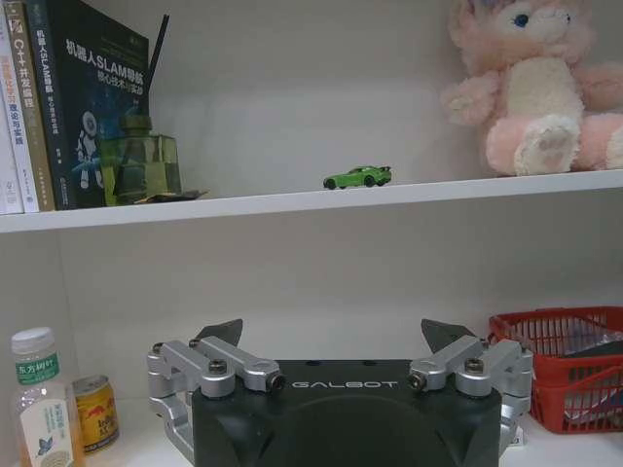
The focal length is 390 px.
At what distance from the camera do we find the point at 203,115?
2.041 ft

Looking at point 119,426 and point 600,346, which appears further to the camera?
point 119,426

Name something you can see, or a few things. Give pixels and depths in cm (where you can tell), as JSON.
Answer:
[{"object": "yellow can", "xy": [93, 413], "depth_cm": 52.8}, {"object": "tiny green toy car", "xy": [359, 177], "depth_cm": 44.2}, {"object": "pink plush toy", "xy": [540, 88], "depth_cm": 47.8}, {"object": "green glass bottle", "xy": [139, 165]}, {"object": "small drink bottle", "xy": [42, 410], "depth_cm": 44.2}]

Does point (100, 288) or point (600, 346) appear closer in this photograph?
point (600, 346)

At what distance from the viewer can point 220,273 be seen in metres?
0.653

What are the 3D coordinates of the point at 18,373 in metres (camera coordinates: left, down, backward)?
(0.342, 0.160, -0.444)

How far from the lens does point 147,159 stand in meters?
0.506

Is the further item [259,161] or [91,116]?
[259,161]

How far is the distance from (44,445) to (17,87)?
0.417 meters

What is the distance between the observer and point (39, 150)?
447 millimetres

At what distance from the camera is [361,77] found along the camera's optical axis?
23.93 inches

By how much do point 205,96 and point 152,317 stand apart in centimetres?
38.6

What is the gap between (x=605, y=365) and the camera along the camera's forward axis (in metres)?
0.466

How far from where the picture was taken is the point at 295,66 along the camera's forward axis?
608mm

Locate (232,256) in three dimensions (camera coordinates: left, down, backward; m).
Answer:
(0.134, 0.033, -0.649)

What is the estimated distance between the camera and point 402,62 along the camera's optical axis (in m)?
0.603

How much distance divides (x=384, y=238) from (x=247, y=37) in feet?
1.280

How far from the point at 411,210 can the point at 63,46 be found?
52.5 cm
